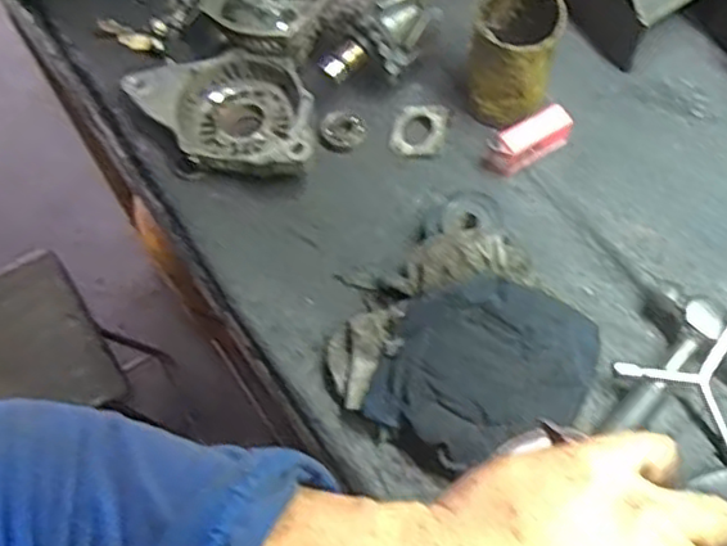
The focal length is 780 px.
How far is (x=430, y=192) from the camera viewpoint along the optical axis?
69.8 cm

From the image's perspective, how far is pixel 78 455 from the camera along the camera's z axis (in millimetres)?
288

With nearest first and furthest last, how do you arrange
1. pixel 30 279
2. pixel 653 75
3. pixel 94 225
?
pixel 653 75 < pixel 30 279 < pixel 94 225

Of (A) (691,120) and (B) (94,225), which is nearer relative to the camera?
(A) (691,120)

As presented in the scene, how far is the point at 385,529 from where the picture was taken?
0.816 ft

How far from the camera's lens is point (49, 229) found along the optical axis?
5.539 ft

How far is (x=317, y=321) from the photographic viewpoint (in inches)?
26.11

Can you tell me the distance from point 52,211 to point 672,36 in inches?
53.72

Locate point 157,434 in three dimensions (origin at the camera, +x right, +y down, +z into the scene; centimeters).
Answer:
(-7.8, 6.2, 30.4)

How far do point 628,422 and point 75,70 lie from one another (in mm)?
617

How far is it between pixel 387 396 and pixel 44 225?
1.31 metres

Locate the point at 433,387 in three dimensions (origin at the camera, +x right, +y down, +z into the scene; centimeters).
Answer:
(5.3, 8.6, 57.9)

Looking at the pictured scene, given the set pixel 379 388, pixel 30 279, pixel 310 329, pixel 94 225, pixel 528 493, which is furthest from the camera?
pixel 94 225

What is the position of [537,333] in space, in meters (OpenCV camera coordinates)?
(0.131, 0.046, 0.577)

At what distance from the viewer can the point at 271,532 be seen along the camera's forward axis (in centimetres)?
25.1

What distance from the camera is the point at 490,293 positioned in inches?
22.19

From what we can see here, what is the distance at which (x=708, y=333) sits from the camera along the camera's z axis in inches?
23.21

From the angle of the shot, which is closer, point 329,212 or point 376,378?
point 376,378

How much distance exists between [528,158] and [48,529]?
51.7cm

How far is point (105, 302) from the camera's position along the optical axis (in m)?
1.59

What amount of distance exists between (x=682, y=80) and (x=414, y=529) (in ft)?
2.02

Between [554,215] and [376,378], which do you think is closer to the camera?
[376,378]

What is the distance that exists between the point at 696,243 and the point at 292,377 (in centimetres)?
36.5
